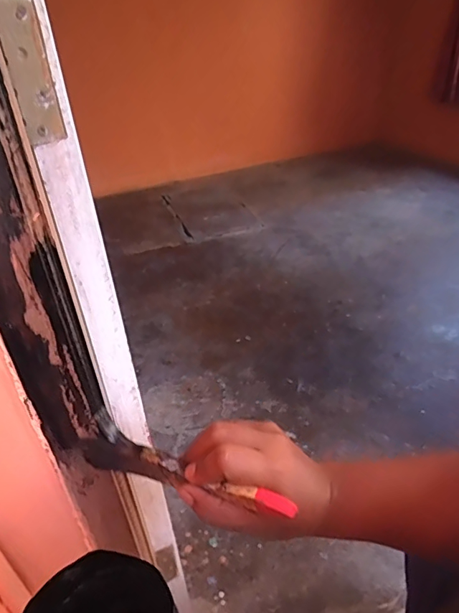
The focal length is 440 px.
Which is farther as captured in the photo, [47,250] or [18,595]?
[18,595]

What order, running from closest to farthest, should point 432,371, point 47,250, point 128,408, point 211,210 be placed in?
1. point 47,250
2. point 128,408
3. point 432,371
4. point 211,210

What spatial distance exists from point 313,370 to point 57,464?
3.766 ft

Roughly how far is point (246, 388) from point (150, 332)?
468 mm

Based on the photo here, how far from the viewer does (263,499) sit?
12.23 inches

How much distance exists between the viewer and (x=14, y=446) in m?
0.329

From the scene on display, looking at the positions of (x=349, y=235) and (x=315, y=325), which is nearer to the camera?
(x=315, y=325)

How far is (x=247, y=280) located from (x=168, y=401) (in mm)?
772

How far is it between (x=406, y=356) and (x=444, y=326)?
0.693ft

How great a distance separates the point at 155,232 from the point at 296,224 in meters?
0.754

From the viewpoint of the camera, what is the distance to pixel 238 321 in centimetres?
164.5

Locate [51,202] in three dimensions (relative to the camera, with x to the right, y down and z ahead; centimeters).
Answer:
(-14.9, -8.7, 37.3)

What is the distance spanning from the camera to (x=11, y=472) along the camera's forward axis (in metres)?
0.339

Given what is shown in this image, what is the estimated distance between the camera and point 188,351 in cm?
158.1

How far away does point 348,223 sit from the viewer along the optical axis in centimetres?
231.6

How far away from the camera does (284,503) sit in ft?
1.019

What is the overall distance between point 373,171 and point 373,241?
783mm

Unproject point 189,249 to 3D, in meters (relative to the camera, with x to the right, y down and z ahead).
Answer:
(-0.194, -0.279, 2.168)

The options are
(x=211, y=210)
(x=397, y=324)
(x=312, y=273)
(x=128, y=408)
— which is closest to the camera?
(x=128, y=408)

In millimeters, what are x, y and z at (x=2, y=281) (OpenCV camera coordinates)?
(-139, -15, 271)

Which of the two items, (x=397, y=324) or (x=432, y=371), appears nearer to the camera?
(x=432, y=371)

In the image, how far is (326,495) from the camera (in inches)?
14.01

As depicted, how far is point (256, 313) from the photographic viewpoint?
1681 millimetres
